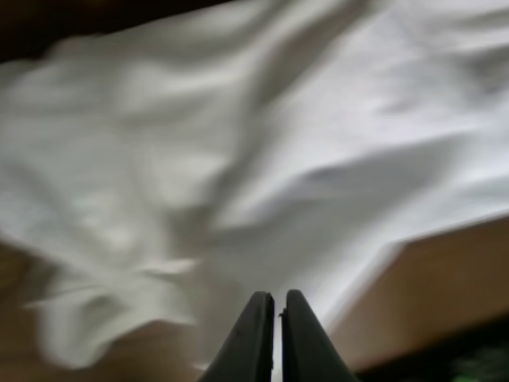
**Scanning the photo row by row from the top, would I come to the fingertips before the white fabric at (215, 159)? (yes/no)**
No

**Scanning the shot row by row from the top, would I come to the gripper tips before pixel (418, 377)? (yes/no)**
Yes

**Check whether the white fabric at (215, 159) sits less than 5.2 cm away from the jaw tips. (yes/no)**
No

